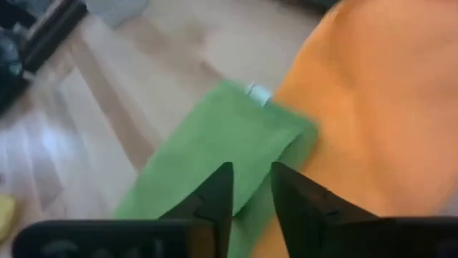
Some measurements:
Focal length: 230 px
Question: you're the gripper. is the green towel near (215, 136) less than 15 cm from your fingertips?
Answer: yes

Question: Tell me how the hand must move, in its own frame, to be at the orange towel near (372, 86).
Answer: 7.9 cm right, 3.1 cm up and 5.0 cm forward

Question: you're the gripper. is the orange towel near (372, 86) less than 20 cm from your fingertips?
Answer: yes

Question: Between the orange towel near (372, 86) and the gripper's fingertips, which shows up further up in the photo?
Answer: the orange towel near (372, 86)

